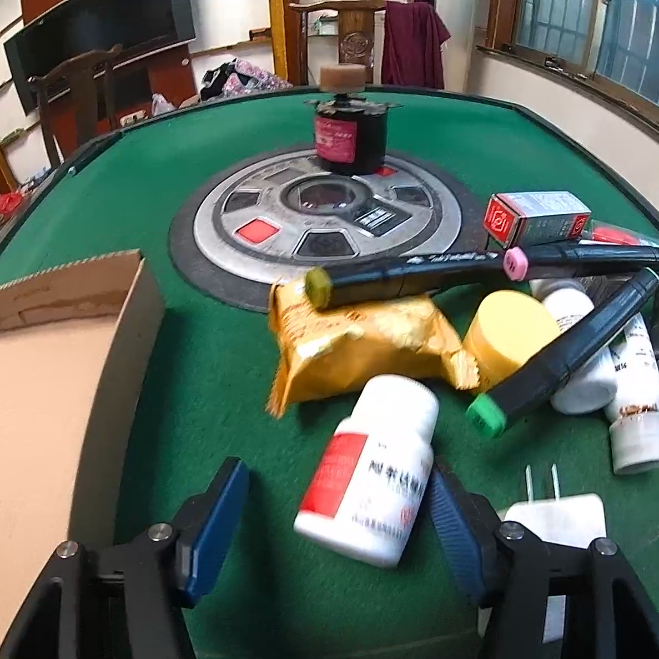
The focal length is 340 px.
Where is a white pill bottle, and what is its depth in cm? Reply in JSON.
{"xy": [368, 472], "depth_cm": 9.0}
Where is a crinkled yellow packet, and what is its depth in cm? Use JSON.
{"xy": [366, 345], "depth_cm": 12.0}
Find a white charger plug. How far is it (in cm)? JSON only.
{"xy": [560, 514], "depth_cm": 8.9}
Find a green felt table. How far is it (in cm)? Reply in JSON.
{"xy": [205, 356], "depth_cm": 15.3}
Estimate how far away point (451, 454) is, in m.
0.128
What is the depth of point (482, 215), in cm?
21.3
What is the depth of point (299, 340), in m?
0.121
